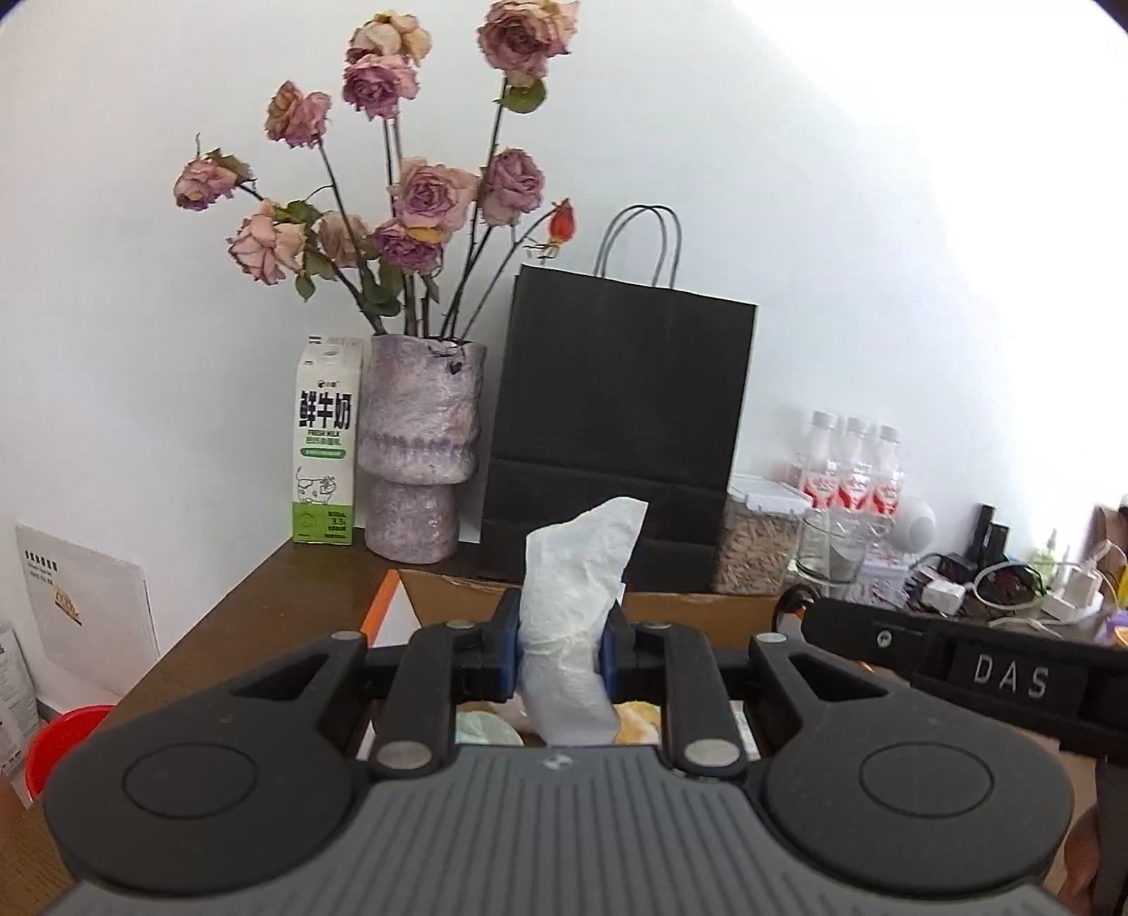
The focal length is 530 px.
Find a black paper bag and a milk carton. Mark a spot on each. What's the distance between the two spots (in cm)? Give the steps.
Black paper bag: at (614, 430), depth ≈ 54.4 cm
Milk carton: at (325, 448), depth ≈ 54.4 cm
Offset across the image ≈ 31.7 cm
Depth offset = 54.4 − 54.4 = 0.0 cm
Distance = √(offset across the image² + depth offset²) = √(31.7² + 0.0²) = 31.7 cm
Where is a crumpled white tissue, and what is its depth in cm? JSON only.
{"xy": [575, 599], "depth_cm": 12.1}
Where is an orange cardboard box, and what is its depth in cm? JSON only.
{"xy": [424, 599], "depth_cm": 38.6}
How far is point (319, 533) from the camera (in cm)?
56.3
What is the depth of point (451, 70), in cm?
53.5
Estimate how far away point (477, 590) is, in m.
0.389
